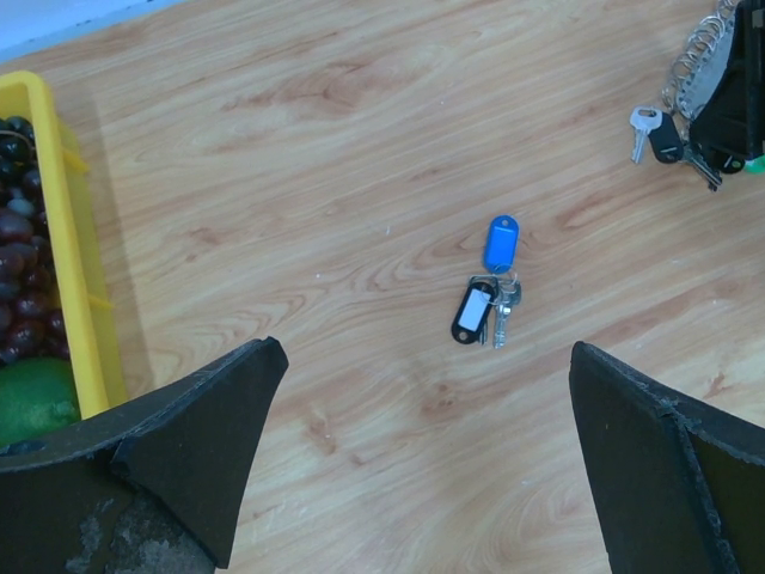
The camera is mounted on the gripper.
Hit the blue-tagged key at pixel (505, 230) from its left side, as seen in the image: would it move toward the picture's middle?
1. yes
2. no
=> 2
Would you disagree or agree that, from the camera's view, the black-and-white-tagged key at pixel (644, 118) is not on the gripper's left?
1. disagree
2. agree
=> 2
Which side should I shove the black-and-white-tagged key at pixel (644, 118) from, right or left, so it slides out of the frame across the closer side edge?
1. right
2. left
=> 2
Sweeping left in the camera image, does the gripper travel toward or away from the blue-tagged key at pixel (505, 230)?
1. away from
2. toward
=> 1
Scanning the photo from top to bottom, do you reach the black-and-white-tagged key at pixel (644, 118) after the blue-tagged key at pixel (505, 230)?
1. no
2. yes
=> 1
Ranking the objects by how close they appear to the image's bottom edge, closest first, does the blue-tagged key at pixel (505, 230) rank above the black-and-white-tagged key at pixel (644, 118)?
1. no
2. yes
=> 2
